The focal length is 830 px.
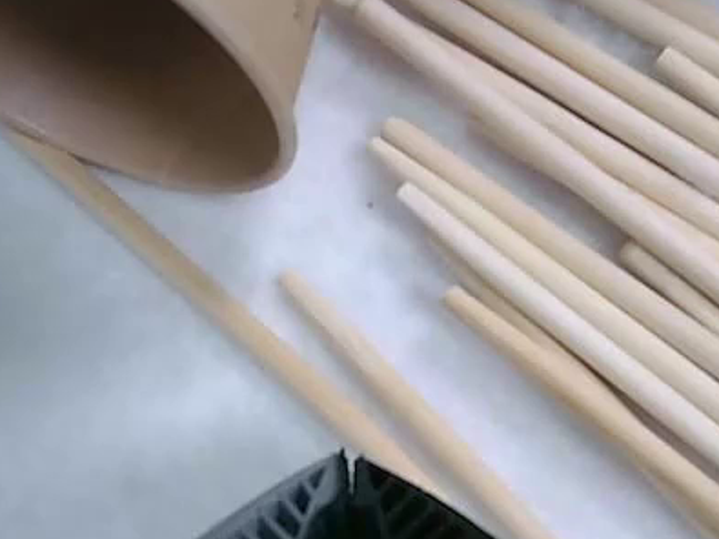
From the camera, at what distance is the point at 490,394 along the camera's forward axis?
13.5 centimetres

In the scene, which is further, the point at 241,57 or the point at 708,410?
the point at 708,410

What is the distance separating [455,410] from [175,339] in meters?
0.05

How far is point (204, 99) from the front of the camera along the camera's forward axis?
0.462 feet

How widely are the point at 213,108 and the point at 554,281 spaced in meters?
0.06

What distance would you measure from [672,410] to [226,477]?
73 millimetres

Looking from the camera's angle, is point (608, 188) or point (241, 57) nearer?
point (241, 57)

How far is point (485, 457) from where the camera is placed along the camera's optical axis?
0.440ft

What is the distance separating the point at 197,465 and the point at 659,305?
80mm

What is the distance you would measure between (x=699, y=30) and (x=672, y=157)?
22mm

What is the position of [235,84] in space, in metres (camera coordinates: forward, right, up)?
(0.137, -0.020, 0.030)

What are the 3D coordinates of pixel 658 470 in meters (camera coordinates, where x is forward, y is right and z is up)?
(0.126, 0.046, -0.031)

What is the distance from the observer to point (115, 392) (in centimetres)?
14.2

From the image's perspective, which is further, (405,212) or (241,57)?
(405,212)

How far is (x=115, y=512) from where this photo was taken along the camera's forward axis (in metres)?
0.14

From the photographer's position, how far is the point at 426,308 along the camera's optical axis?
0.456ft

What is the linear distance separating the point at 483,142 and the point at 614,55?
2.6 centimetres

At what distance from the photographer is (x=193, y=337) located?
142 millimetres

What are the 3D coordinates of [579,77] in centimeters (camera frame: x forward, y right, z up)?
(13.9, 3.7, 3.2)

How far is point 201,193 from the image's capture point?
13.9 cm

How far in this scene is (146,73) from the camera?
145 millimetres
